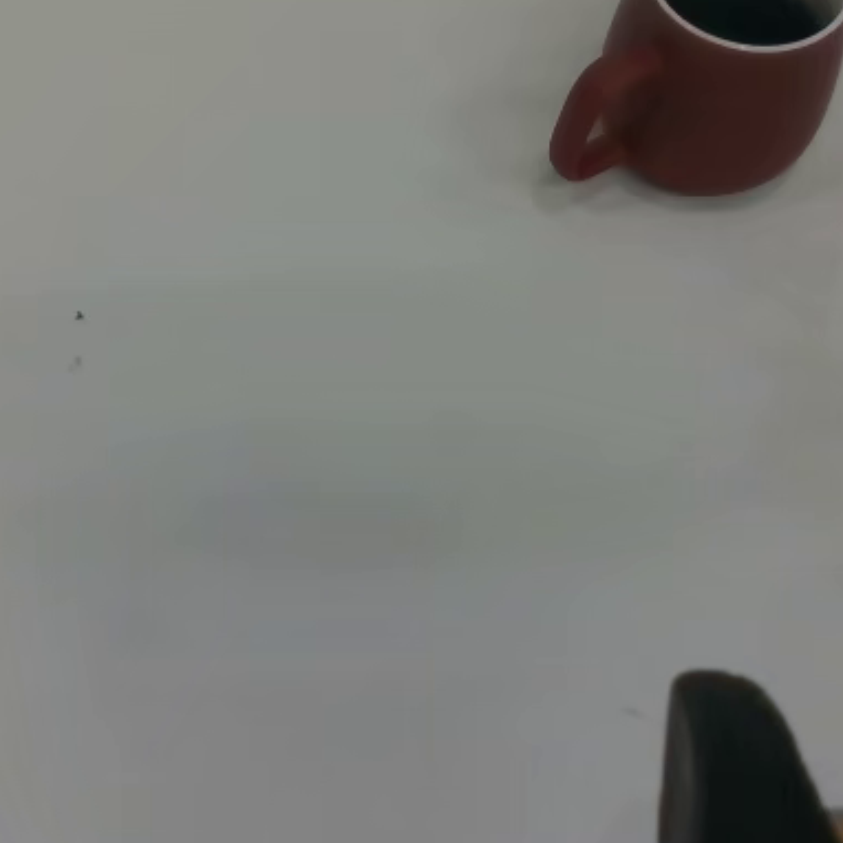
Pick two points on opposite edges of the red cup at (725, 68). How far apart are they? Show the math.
Physical span ~ 9.5 cm
Edge pixels: (617, 13), (824, 118)
Span in the image = sqrt((824 - 617)**2 + (118 - 13)**2) = 232 px
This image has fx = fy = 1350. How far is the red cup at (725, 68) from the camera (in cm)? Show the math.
Depth = focal length * physical span / span in the image = 1350 * 9.5 / 232 = 55.3 cm
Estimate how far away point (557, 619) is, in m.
0.50
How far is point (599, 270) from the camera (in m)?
0.57
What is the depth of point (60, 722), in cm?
48.2
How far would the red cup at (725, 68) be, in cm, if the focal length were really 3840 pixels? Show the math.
Depth = focal length * physical span / span in the image = 3840 * 9.5 / 232 = 157.2 cm
